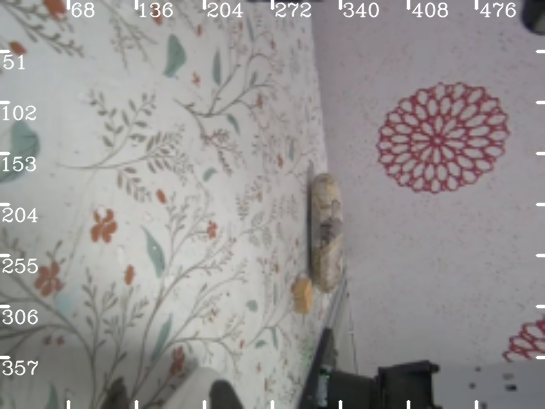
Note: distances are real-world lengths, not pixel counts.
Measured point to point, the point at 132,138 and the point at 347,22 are 22.5 in apart.
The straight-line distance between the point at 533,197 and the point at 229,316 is 22.7 in.
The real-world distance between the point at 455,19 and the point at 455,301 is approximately 17.7 in.
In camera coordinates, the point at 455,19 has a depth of 23.7 in.
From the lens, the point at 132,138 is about 6.3 in away.
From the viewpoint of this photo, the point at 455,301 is 28.3 in away.
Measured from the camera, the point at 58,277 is 4.5 in away.
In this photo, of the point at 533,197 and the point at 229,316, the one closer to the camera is the point at 229,316.
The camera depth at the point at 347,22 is 25.0 in.
